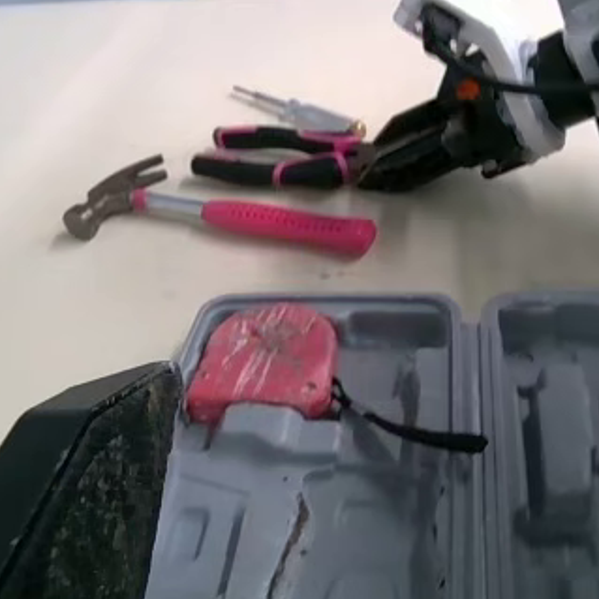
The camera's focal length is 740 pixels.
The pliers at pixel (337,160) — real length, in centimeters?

10.8 cm end to end.

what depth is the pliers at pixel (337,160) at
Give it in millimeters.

It's 423 mm away.

